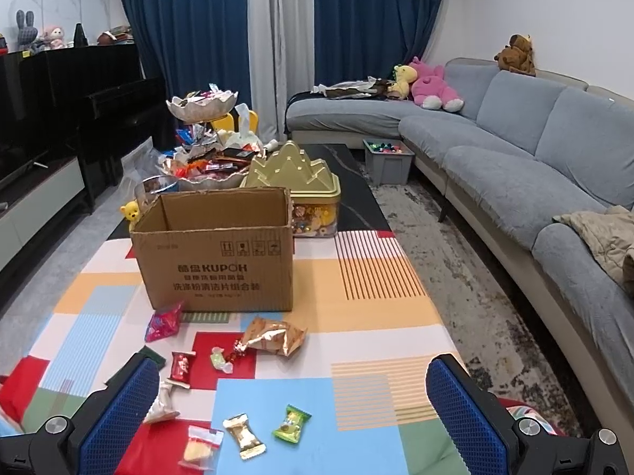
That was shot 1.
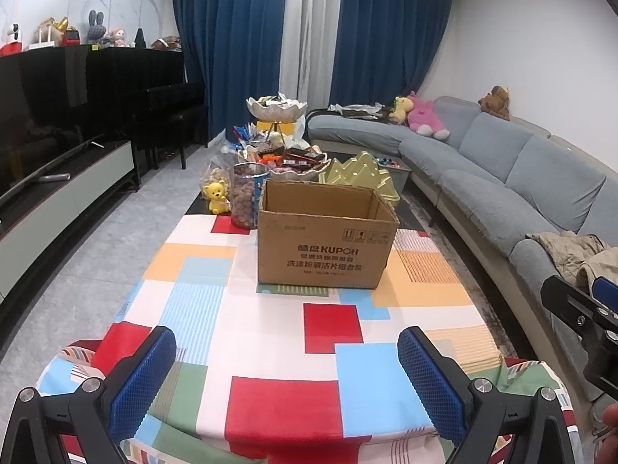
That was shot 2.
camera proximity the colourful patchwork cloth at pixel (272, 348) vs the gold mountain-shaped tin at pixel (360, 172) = colourful patchwork cloth
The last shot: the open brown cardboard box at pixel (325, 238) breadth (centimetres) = 23
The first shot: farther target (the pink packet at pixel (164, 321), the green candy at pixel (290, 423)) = pink packet
